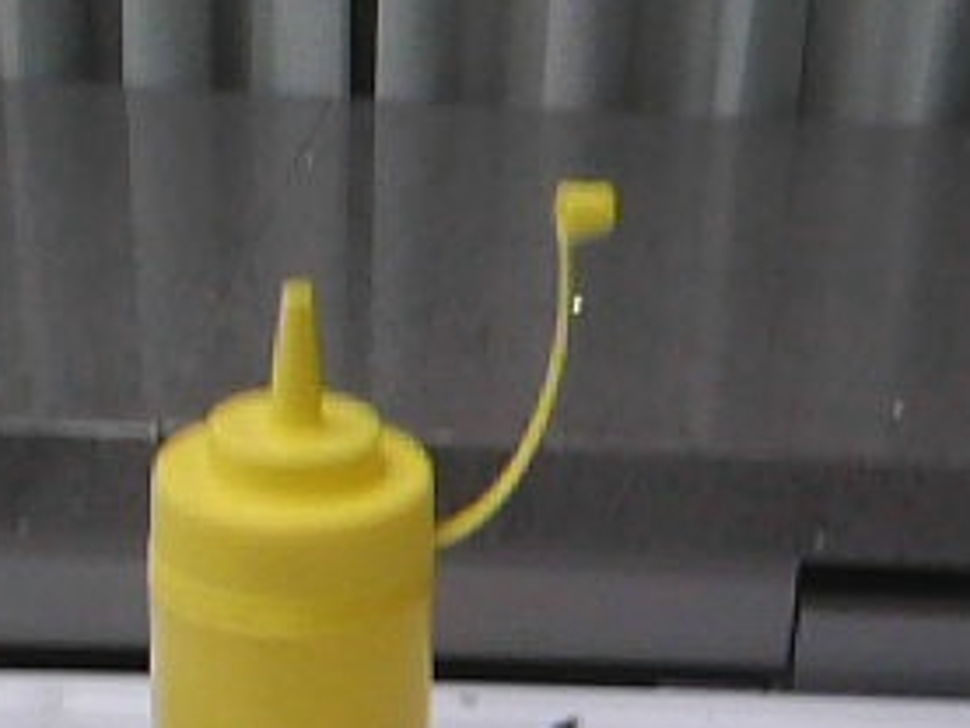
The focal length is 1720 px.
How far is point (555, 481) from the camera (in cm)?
59.9
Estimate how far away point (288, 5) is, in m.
1.151
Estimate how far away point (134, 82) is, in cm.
117.5
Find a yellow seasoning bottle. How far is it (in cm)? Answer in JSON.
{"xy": [288, 561], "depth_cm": 35.5}
